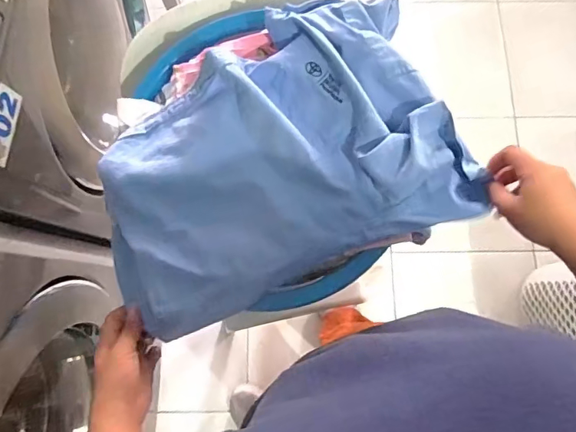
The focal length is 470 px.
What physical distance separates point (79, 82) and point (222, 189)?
63.6 cm

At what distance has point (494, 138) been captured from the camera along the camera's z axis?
4.738 ft

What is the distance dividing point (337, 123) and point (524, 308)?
3.310 feet

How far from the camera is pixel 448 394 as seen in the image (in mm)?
247

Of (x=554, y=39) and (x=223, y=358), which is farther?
(x=554, y=39)

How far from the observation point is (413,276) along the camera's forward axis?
132.4 centimetres

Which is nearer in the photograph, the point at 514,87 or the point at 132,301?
the point at 132,301

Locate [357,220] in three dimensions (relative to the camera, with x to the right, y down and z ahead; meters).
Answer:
(0.076, 0.002, 0.520)

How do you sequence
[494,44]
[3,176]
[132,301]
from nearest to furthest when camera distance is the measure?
[132,301] < [3,176] < [494,44]

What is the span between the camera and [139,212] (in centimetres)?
53.4

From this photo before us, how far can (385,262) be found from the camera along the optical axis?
1311mm

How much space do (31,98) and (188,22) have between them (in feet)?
0.76

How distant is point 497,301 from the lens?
1.31 meters

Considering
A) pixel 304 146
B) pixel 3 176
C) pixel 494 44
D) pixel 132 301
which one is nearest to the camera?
pixel 304 146

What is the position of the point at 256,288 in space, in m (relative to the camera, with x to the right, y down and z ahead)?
(-0.035, 0.077, 0.540)

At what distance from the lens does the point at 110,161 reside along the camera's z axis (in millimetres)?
542

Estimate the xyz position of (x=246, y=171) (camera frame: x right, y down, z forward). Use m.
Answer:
(-0.046, -0.052, 0.521)

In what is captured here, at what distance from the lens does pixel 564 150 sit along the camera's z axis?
135.8cm

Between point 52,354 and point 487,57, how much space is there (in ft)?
4.60

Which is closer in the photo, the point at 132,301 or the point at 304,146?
the point at 304,146

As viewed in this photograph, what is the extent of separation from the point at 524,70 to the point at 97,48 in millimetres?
1261

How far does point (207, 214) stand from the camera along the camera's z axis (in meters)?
0.53

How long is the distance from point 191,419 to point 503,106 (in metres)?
1.24
